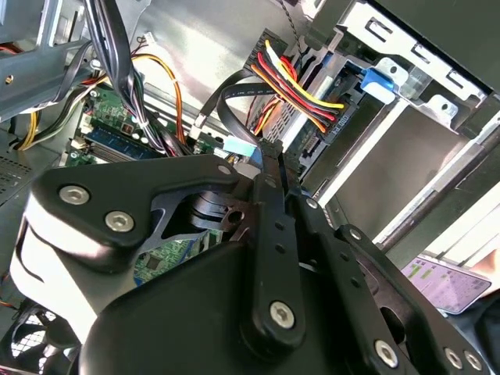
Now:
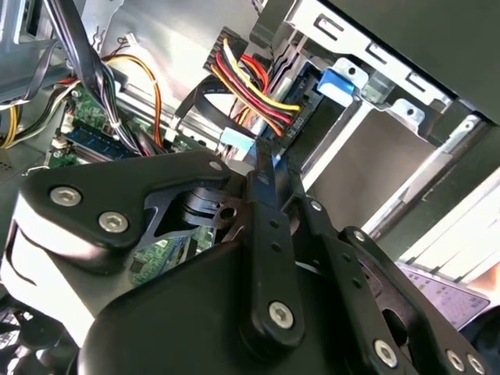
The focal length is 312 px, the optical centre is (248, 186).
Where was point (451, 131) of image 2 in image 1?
[484, 124]
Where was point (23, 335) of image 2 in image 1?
[49, 335]
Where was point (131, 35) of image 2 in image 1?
[149, 34]
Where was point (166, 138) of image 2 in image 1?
[190, 136]
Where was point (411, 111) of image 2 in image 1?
[445, 106]
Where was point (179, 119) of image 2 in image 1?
[204, 117]
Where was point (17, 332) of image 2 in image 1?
[42, 332]
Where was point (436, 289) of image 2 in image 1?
[441, 273]
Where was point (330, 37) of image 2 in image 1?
[380, 39]
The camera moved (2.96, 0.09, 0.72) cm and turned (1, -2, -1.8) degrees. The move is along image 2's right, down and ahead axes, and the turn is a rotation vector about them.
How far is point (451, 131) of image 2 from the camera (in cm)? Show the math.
In image 1: (484, 124)
Lens distortion: small
Corrected for the turn = (484, 124) rotated by (-1, 2, 1.8) degrees = (503, 136)
Shift in x = 503 - 451 = 52 px
Pixels from centre = 503 - 248 = 255 px
Depth = (focal length × move right - pixels from centre × move ahead) / shift = (312 × 2.96 - 255 × 0.72) / 52 = (923.52 - 183.6) / 52 = 739.92 / 52 = 14.2 cm
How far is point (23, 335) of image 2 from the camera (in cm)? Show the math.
In image 1: (49, 335)
Lens distortion: small
Corrected for the turn = (49, 335) rotated by (-1, 2, 1.8) degrees = (58, 332)
Shift in x = 58 - 23 = 35 px
Pixels from centre = 58 - 248 = -190 px
Depth = (focal length × move right - pixels from centre × move ahead) / shift = (312 × 2.96 - (-190) × 0.72) / 35 = (923.52 - (-136.8)) / 35 = 1060.32 / 35 = 30.3 cm
